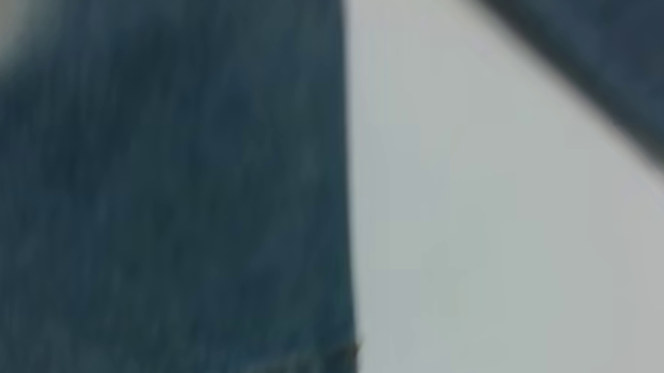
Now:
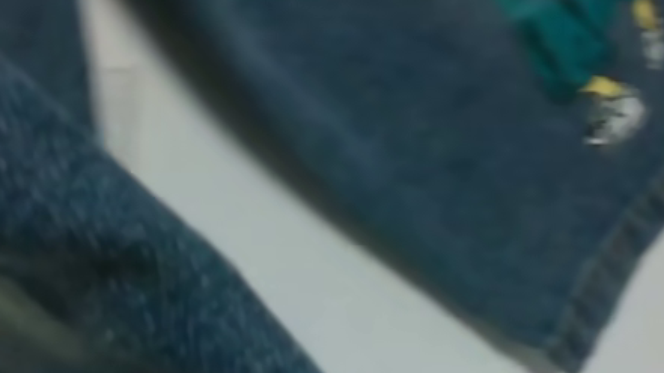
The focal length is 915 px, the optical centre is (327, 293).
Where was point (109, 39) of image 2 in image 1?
out of view
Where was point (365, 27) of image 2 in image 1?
out of view
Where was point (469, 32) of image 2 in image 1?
out of view
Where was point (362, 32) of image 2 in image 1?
out of view
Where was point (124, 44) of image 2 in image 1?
out of view
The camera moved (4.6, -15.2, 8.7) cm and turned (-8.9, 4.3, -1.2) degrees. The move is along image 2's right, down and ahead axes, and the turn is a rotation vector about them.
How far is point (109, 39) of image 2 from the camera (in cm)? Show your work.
In image 1: out of view, so can't triangulate
Depth: about 22.4 cm
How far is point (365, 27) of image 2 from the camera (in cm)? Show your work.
In image 1: out of view, so can't triangulate
Depth: about 25.3 cm
